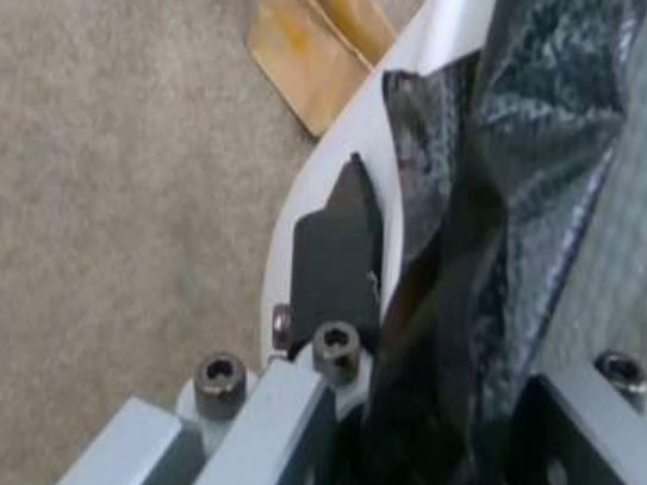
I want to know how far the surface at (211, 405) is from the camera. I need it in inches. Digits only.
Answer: 3.7
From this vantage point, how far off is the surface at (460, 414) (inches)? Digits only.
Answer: 3.4
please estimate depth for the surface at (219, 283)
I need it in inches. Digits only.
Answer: 18.8
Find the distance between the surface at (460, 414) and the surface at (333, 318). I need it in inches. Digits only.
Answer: 1.1
